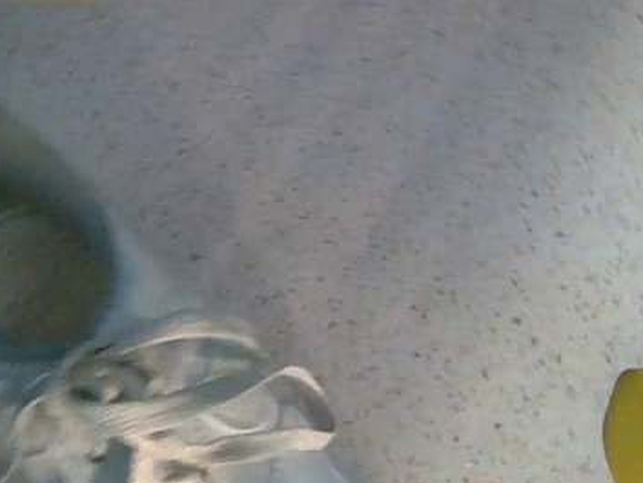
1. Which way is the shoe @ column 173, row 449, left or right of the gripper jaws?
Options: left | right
left
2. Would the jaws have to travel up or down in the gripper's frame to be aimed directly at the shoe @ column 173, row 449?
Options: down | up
down
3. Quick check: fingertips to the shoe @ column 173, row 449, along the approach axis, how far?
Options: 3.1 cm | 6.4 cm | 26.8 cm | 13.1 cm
6.4 cm
